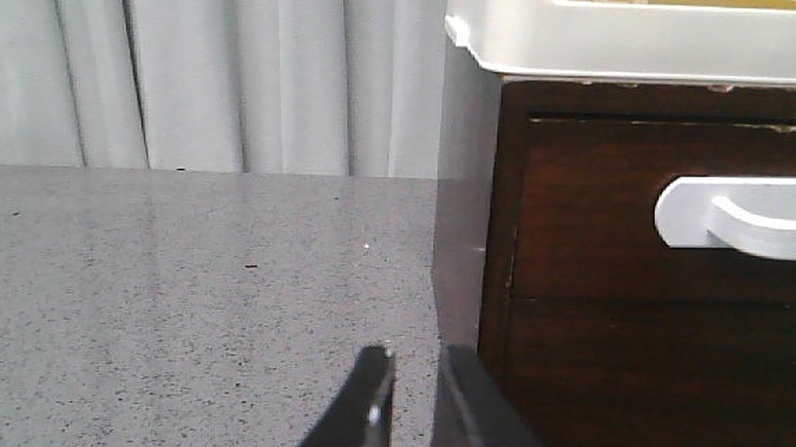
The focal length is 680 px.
Out of the white tray at pixel 526,26 and the white handle, which is closer to where the gripper's fingertips are? Answer: the white tray
Image-space vertical direction of the white tray at pixel 526,26 relative to the drawer at pixel 680,201: up or down? Answer: up
Left or right: which way does the drawer at pixel 680,201 travel to reach the white tray at pixel 526,26 in this shot? Answer: left
